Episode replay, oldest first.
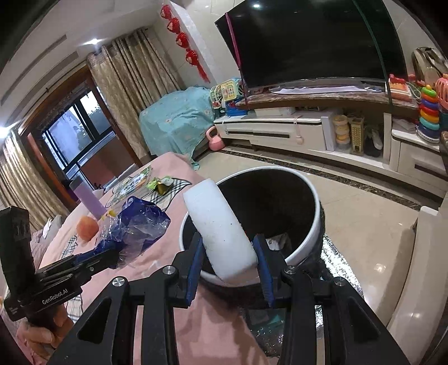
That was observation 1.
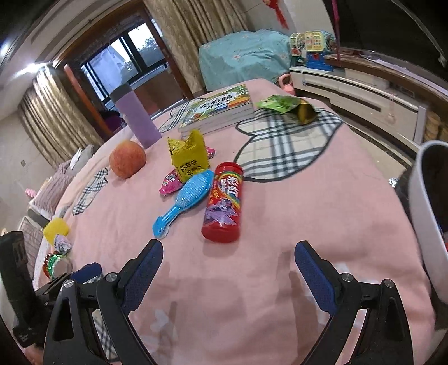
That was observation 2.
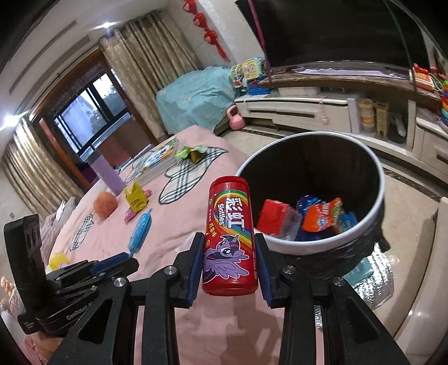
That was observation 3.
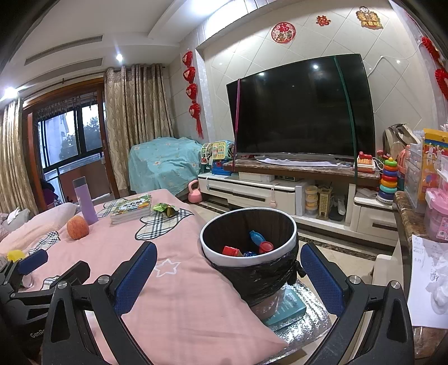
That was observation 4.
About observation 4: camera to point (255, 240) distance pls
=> 43.7 centimetres
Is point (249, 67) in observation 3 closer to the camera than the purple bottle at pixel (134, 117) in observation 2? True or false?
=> False
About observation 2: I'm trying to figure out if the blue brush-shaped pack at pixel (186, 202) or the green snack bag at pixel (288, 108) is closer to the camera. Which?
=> The blue brush-shaped pack
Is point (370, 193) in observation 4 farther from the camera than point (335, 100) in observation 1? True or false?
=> True
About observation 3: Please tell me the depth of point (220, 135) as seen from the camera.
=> 181.8 centimetres
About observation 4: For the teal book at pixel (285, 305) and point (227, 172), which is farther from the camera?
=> Point (227, 172)
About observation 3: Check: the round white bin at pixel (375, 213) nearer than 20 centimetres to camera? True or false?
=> True
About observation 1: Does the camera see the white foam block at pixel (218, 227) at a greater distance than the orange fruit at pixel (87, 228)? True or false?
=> False
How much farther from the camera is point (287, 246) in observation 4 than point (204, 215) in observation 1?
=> 15.0 centimetres
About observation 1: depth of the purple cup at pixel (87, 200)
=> 50.8 centimetres
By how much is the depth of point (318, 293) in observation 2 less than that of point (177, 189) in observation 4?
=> 178.2 centimetres
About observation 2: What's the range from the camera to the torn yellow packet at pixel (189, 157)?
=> 22.0 centimetres
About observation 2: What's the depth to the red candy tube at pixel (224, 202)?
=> 15.9 centimetres
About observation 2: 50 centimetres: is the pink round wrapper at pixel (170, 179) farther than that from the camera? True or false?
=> False
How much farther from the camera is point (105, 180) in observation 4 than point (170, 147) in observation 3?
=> 263.0 centimetres
